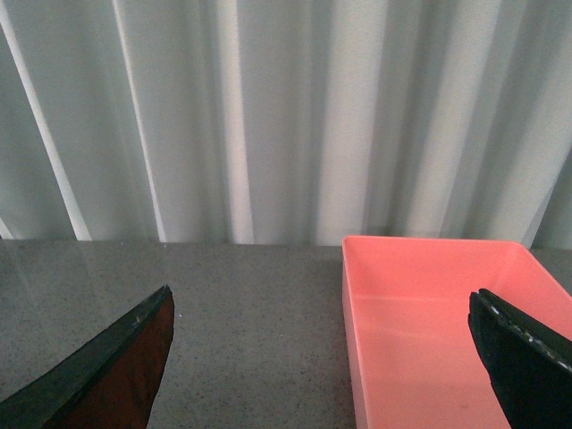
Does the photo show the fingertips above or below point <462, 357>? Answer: The fingertips appear above point <462, 357> in the photo.
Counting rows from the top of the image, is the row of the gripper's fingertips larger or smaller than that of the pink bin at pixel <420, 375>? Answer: The row number is smaller for the gripper's fingertips.
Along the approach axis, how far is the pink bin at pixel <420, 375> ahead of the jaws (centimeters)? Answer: The pink bin at pixel <420, 375>: 19.8 cm.
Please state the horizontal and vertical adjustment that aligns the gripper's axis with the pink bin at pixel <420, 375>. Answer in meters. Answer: Move the gripper 0.152 m to the right and 0.306 m down.
